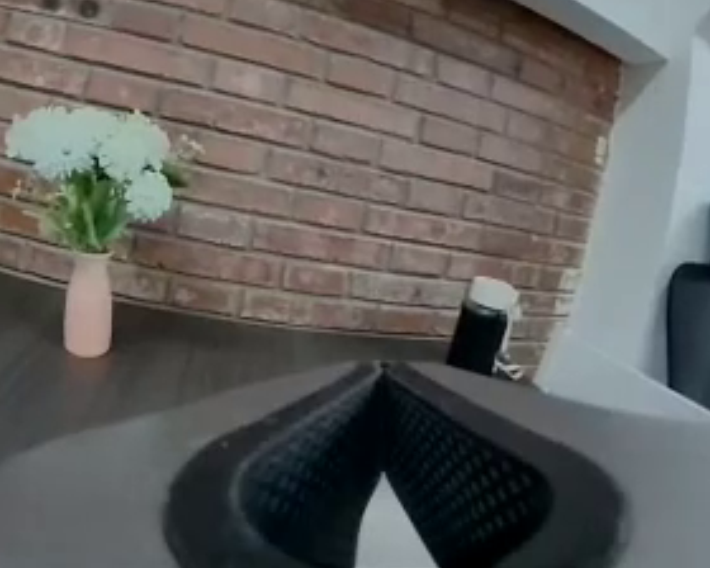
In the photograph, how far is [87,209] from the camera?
0.34 m

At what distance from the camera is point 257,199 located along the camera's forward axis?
59.2 centimetres

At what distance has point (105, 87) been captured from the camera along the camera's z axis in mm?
476

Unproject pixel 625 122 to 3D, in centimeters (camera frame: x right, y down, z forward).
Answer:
(61.1, -32.8, 69.1)

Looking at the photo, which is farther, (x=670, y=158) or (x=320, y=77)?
(x=670, y=158)

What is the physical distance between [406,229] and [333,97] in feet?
0.86

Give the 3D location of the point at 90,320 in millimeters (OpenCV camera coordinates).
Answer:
(-314, 59, 426)

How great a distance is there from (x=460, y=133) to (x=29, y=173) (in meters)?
0.73

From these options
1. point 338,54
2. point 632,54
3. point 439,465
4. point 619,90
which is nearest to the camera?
point 439,465

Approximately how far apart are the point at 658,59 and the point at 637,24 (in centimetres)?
11.4

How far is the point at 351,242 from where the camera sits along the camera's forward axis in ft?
2.15

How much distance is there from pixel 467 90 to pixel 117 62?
0.60 m

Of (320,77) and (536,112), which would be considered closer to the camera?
(320,77)

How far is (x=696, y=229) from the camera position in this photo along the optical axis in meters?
0.63

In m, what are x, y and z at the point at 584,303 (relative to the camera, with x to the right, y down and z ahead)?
(0.516, 0.065, 0.811)

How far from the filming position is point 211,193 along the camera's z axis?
1.879ft

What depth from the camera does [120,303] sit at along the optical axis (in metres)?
0.57

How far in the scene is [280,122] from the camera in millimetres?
559

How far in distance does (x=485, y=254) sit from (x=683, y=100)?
517 mm

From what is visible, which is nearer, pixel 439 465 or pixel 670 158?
pixel 439 465

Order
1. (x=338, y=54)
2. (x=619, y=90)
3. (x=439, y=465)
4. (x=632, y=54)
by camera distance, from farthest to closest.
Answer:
(x=619, y=90)
(x=632, y=54)
(x=338, y=54)
(x=439, y=465)

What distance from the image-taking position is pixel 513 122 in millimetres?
655

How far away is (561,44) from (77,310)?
0.95 metres
